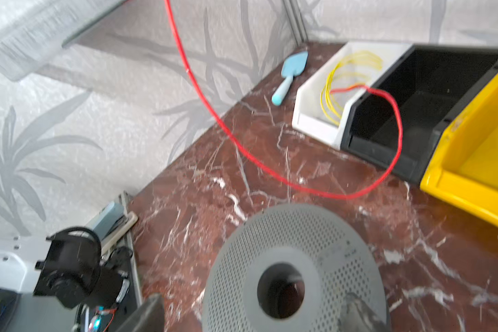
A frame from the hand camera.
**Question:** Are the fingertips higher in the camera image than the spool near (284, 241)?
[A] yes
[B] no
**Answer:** [B]

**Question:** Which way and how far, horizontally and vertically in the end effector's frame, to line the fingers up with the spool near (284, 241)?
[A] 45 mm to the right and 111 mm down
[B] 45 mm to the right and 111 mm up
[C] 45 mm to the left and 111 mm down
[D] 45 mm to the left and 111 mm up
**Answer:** [A]

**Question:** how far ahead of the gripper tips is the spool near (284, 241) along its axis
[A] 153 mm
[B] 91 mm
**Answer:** [A]

